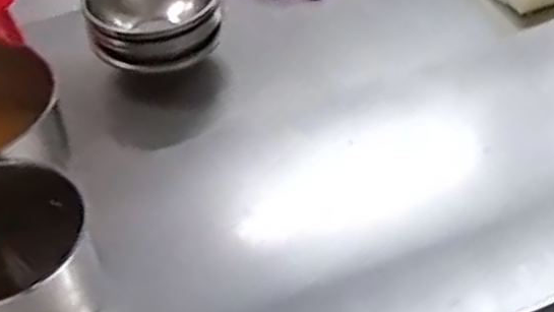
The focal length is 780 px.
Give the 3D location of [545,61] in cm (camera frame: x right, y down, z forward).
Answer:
(36.8, -13.0, 106.3)

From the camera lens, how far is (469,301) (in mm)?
796

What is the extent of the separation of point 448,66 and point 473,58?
0.037 m

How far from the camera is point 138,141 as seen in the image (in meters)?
0.984

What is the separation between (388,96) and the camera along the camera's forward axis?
1.027 metres

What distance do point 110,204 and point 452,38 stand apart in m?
0.499

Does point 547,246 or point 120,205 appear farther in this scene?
point 120,205

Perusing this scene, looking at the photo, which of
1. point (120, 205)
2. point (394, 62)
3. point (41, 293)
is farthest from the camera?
point (394, 62)

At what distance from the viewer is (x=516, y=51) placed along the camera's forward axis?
106.1 cm

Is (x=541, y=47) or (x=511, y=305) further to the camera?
(x=541, y=47)

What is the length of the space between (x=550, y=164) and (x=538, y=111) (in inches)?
3.01

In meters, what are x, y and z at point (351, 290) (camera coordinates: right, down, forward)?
(0.077, 0.140, 0.812)

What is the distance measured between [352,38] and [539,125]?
0.921 feet

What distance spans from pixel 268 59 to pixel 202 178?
22.7 centimetres

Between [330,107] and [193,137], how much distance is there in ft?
0.596

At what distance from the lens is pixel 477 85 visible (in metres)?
1.034

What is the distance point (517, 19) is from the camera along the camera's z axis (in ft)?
3.592

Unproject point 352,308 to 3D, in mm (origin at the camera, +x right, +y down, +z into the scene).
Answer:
(77, 155, 794)

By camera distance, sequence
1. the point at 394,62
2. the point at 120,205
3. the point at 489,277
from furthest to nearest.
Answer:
the point at 394,62, the point at 120,205, the point at 489,277

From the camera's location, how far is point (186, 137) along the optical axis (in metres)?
0.978

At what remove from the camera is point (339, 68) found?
3.456 feet

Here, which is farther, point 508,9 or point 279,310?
point 508,9

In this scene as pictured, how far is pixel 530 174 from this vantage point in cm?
100.0
